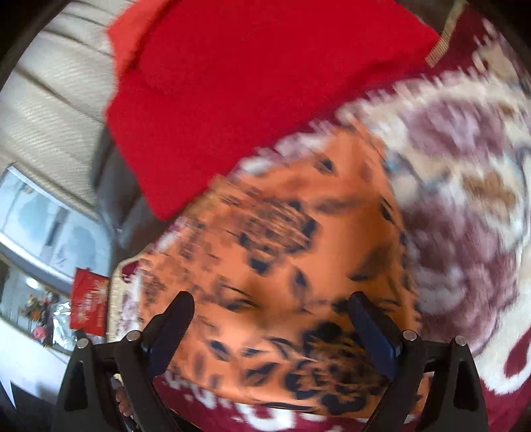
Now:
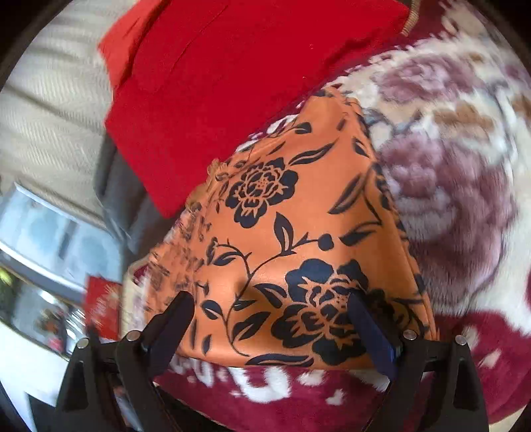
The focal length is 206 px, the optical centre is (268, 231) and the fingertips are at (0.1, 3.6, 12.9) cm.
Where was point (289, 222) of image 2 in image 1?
[306, 279]
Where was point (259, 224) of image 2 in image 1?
[275, 275]
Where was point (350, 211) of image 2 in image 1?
[370, 282]
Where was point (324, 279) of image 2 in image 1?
[334, 341]
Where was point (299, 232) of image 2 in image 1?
[316, 291]
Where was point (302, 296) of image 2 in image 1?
[311, 353]
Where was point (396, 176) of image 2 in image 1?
[417, 241]
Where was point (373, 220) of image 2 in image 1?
[392, 298]
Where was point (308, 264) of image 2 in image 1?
[320, 325]
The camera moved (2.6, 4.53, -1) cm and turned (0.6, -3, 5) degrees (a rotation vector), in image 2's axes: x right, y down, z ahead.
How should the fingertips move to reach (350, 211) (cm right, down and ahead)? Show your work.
Same point in image 1: (370, 282)
Lens distortion: too large to triangulate
Depth ≈ 12.5 cm
Right of the camera ≈ 5.3 cm
Down from the camera ≈ -1.3 cm
Offset = (right, down, depth) − fingertips = (5.3, -1.3, 12.5) − (0.1, 3.6, 12.9) = (5.2, -4.9, -0.4) cm
Between the fingers? no
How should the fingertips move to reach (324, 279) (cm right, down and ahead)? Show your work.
Same point in image 1: (334, 341)
Lens distortion: too large to triangulate
Depth ≈ 12.6 cm
Right of the camera ≈ 3.6 cm
Down from the camera ≈ 3.1 cm
Offset = (right, down, depth) − fingertips = (3.6, 3.1, 12.6) − (0.1, 3.6, 12.9) = (3.5, -0.5, -0.3) cm
Between the fingers? maybe
